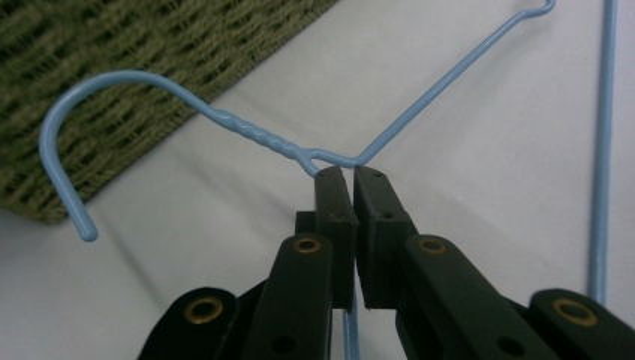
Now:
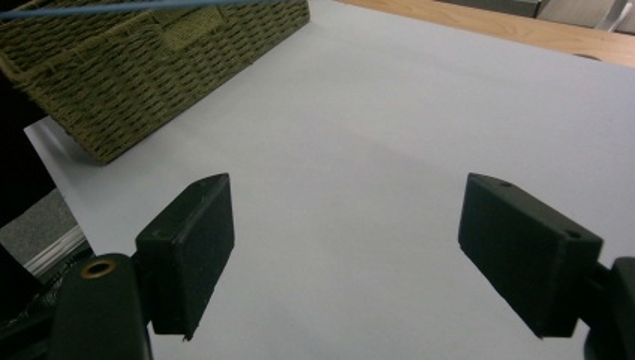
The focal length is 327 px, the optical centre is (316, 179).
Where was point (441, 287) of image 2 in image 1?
out of view
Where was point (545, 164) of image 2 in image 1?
out of view
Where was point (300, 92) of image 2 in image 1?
[515, 62]
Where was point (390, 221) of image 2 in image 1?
out of view
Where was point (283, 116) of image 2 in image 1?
[493, 129]
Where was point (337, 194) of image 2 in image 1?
out of view
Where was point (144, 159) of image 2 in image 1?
[147, 220]
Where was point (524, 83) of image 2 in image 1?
out of view
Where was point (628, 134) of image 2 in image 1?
out of view
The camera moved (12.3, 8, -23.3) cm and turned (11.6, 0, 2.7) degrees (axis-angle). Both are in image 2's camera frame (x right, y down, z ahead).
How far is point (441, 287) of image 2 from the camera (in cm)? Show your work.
Same point in image 1: out of view, so can't triangulate
Estimated depth ≈ 23.9 cm
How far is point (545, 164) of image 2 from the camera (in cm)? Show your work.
Same point in image 1: out of view, so can't triangulate
Estimated depth ≈ 28.6 cm
